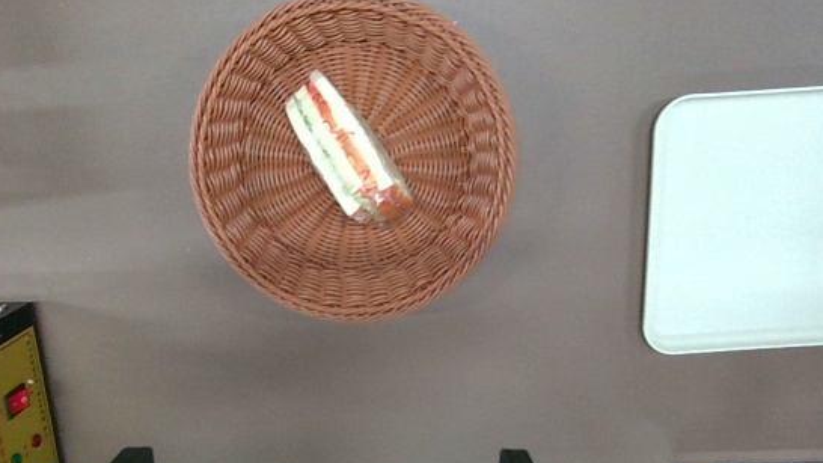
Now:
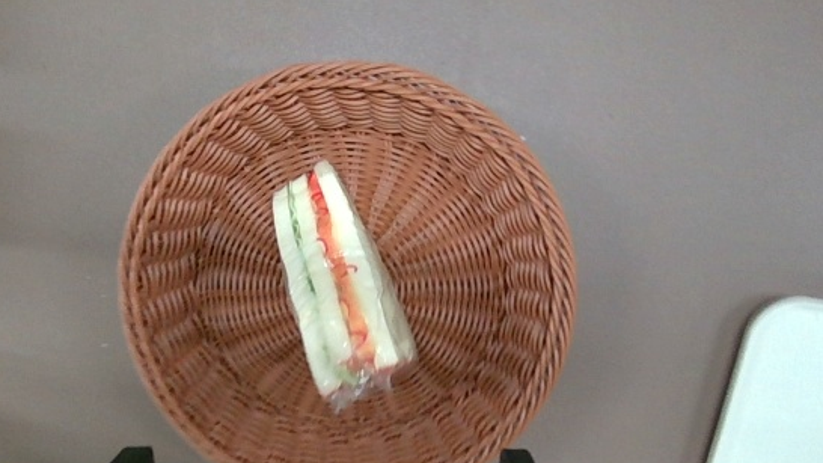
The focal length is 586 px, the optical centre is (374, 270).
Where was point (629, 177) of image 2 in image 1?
[540, 33]
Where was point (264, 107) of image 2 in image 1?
[265, 41]
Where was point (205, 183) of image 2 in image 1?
[235, 108]
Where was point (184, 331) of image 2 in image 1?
[244, 220]
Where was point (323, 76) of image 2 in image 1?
[300, 8]
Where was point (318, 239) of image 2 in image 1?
[323, 121]
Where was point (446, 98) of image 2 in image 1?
[390, 3]
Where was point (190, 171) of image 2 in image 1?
[224, 99]
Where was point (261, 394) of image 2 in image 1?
[309, 256]
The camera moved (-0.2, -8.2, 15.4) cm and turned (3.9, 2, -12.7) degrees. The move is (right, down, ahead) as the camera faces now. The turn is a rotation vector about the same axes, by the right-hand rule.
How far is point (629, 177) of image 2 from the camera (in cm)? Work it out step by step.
In image 1: (540, 33)
Lens distortion: small
Without the rotation = (540, 33) rotated by (-3.9, -2, 12.7) degrees = (557, 118)
Shift in x = 557 − 629 = -72 px
Pixels from centre = 557 − 374 = 183 px
Depth = (focal length × move right − pixels from centre × move ahead) / shift = (586 × (-0.2) − 183 × 15.4) / (-72) = (-117.2 − 2818.2) / (-72) = -2935.4 / (-72) = 40.8 cm
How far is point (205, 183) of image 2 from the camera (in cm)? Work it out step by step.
In image 1: (235, 108)
Lens distortion: small
Without the rotation = (235, 108) rotated by (-3.9, -2, 12.7) degrees = (250, 120)
Shift in y = 120 − 183 = -63 px
Pixels from centre = 120 − 270 = -150 px
Depth = (focal length × move down − pixels from centre × move ahead) / shift = (586 × (-8.2) − (-150) × 15.4) / (-63) = (-4805.2 − (-2310)) / (-63) = -2495.2 / (-63) = 39.6 cm
